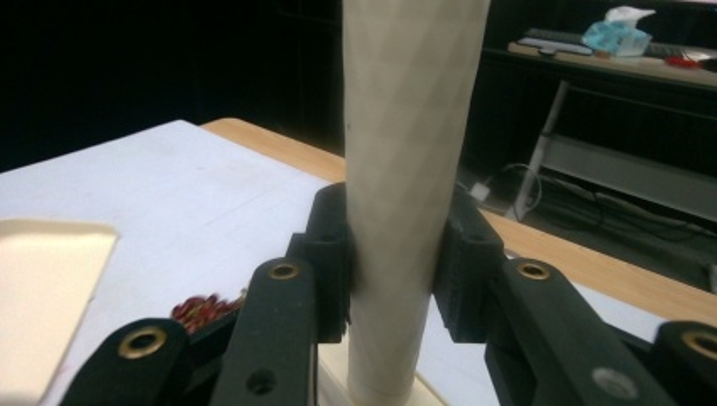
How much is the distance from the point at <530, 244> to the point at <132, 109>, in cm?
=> about 122.4 centimeters
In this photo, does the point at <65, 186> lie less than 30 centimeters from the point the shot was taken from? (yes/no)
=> no
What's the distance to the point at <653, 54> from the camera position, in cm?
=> about 101.9 centimeters
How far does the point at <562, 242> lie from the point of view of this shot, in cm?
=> about 42.0 centimeters
